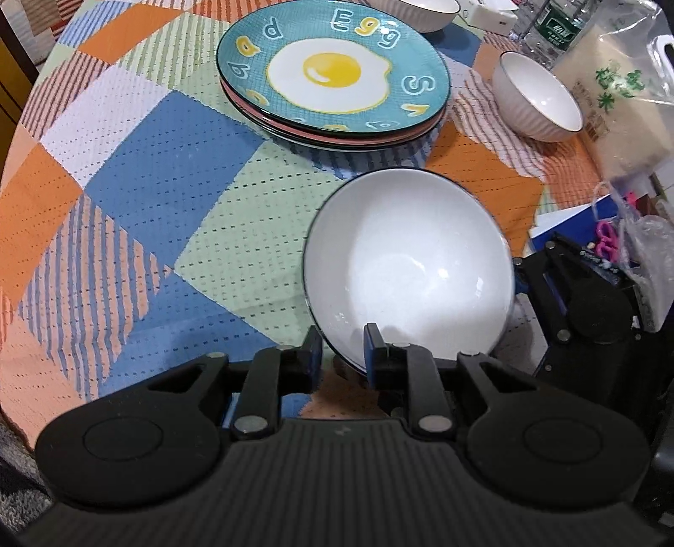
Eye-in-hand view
Q1. what depth is the patchwork tablecloth near (139, 176) at
Use cm. Digits only.
A1. 20.3

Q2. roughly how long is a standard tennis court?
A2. A standard tennis court is about 23.8 m long.

Q3. What distance separates the point at (326, 386) from the camera? Use cm. Digits only.
A3. 18.5

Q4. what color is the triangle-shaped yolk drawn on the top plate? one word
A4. Yellow, though the yolk is round, not triangular.

Q5. Tell me how far it is between the big white bowl near (408, 269) and the patchwork tablecloth near (139, 176). Use cm. Digits only.
A5. 21.1

Q6. Check: the big white bowl near (408, 269) nearer than 40 centimetres to camera?
A6. Yes

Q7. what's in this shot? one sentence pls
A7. A black gripper is at the rim of a white bowl on a colorful patchwork tablecloth, with a stack of plates, smaller bowls, a bottle and plastic bags around it, and a second black device at the right.

